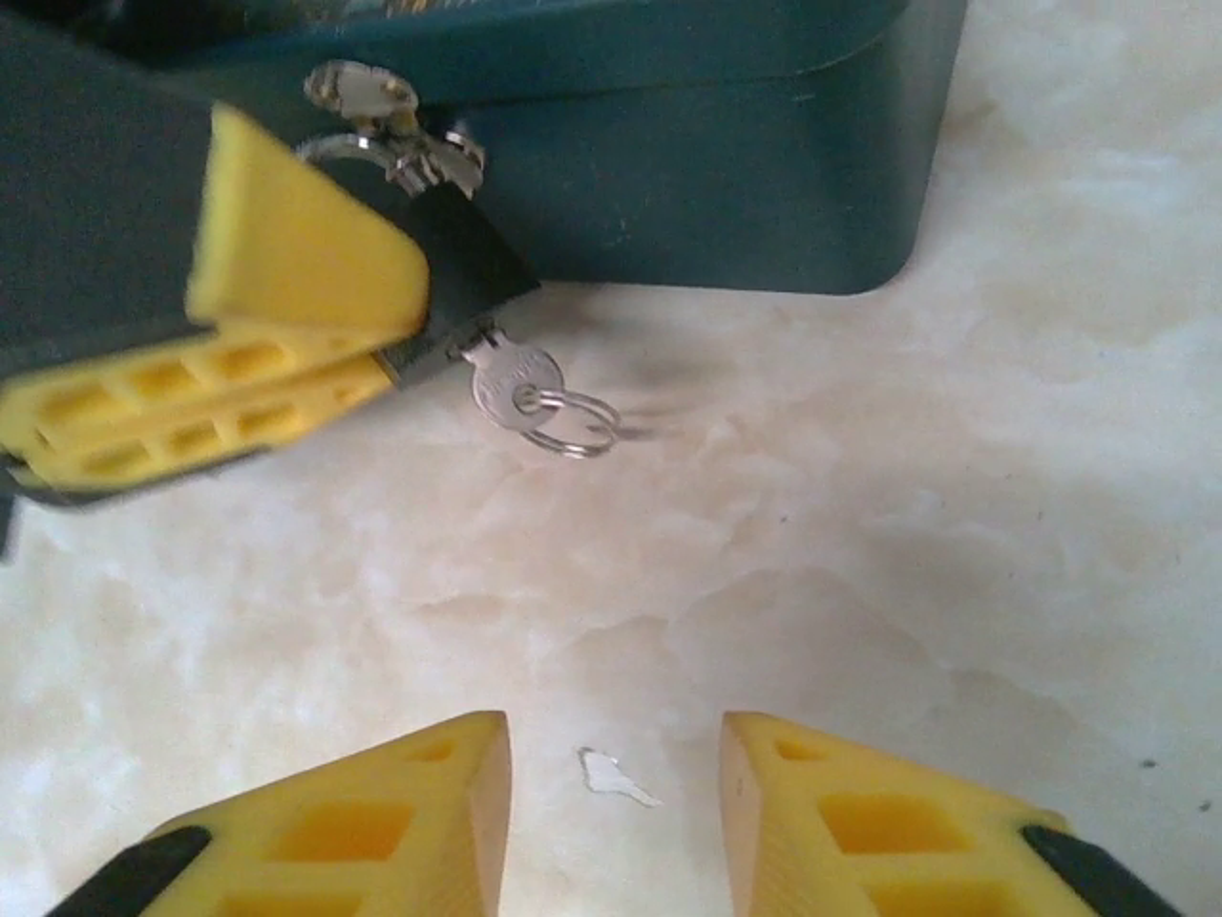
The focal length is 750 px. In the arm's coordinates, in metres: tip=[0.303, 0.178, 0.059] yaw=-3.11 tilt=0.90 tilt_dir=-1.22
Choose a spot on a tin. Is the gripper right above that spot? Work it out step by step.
Tin: pixel (764, 172)
Where the gripper would land: (714, 756)
Error right in the image ≈ 0.025 m
Error up in the image ≈ 0.089 m
Image right, in the arm's axes = (cos(yaw), sin(yaw)) = (cos(-3.11), sin(-3.11)) = (-1.000, -0.032)
Image up, in the arm's axes = (-sin(yaw), cos(yaw)) = (0.032, -1.000)
Move = error right * image right + error up * image up = 0.025 * (-1.000, -0.032) + 0.089 * (0.032, -1.000) = (-0.022, -0.090) m
Target = tip + move = (0.303, 0.178) + (-0.022, -0.090) = (0.281, 0.088) m
Distance to move = sqrt((-0.022)^2 + (-0.090)^2) = 0.093 m
Lined up (within 0.02 m)? 0.093 >= 0.02, so no
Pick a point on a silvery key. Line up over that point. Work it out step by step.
Silvery key: pixel (510, 388)
Where the gripper would land: (714, 756)
Error right in the image ≈ -0.025 m
Error up in the image ≈ 0.063 m
Image right, in the arm's axes = (cos(yaw), sin(yaw)) = (cos(-3.11), sin(-3.11)) = (-1.000, -0.032)
Image up, in the arm's axes = (-sin(yaw), cos(yaw)) = (0.032, -1.000)
Move = error right * image right + error up * image up = -0.025 * (-1.000, -0.032) + 0.063 * (0.032, -1.000) = (0.027, -0.062) m
Target = tip + move = (0.303, 0.178) + (0.027, -0.062) = (0.330, 0.116) m
Distance to move = sqrt(0.027^2 + (-0.062)^2) = 0.068 m
Lined up before the move (within 0.02 m)? 0.068 >= 0.02, so no
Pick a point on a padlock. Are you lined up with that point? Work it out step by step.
Padlock: pixel (476, 268)
Where the gripper would land: (714, 756)
Error right in the image ≈ -0.025 m
Error up in the image ≈ 0.080 m
Image right, in the arm's axes = (cos(yaw), sin(yaw)) = (cos(-3.11), sin(-3.11)) = (-1.000, -0.032)
Image up, in the arm's axes = (-sin(yaw), cos(yaw)) = (0.032, -1.000)
Move = error right * image right + error up * image up = -0.025 * (-1.000, -0.032) + 0.080 * (0.032, -1.000) = (0.028, -0.079) m
Target = tip + move = (0.303, 0.178) + (0.028, -0.079) = (0.331, 0.099) m
Distance to move = sqrt(0.028^2 + (-0.079)^2) = 0.084 m
Lined up (within 0.02 m)? 0.084 >= 0.02, so no
